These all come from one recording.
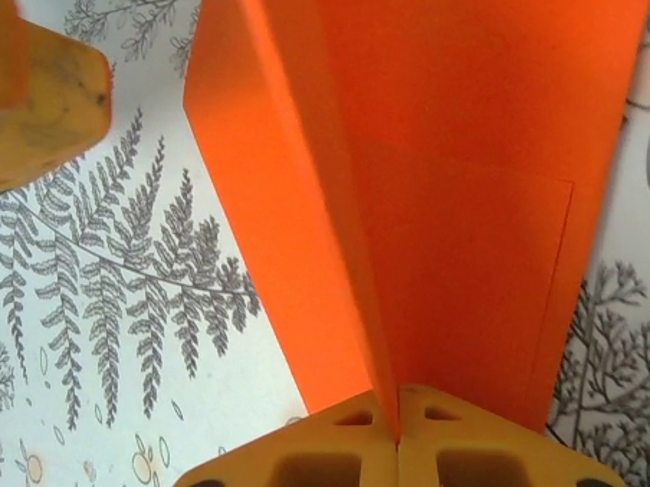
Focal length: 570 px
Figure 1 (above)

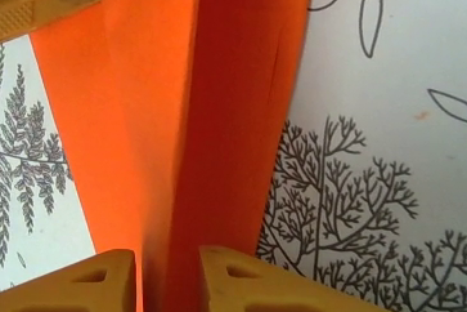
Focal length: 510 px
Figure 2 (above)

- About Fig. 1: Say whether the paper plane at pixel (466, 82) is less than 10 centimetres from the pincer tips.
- yes
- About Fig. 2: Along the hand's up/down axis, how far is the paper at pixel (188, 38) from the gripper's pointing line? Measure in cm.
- up by 4.2 centimetres
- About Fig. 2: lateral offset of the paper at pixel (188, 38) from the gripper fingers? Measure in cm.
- right by 0.4 centimetres
